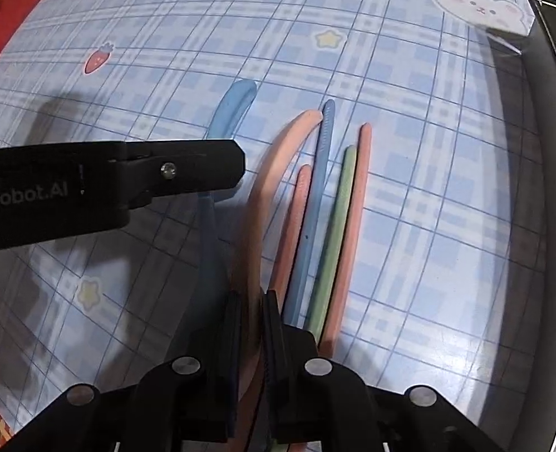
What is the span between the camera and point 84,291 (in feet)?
0.528

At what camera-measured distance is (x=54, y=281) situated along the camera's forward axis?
16.8 cm

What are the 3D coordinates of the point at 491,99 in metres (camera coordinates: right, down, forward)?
(0.110, -0.062, 0.141)

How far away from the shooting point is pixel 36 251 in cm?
17.7

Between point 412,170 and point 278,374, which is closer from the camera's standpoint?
point 278,374

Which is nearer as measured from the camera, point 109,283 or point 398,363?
point 398,363

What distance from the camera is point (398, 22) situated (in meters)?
0.165

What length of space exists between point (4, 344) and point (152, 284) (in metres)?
0.135

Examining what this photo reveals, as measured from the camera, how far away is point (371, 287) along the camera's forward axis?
5.23 inches

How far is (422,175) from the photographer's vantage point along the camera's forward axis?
0.140 meters

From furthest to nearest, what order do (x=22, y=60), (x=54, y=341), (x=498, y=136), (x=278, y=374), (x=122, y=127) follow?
1. (x=22, y=60)
2. (x=122, y=127)
3. (x=54, y=341)
4. (x=498, y=136)
5. (x=278, y=374)

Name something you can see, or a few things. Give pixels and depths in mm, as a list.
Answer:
- pink spoon [279, 159]: 143 mm

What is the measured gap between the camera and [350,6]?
0.175m

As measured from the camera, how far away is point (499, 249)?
0.124 metres

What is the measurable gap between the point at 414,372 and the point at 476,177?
8.7 cm

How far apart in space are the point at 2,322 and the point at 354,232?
0.228m

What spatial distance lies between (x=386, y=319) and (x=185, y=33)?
20.8cm

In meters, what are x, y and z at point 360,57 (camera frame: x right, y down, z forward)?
(0.046, -0.088, 0.163)
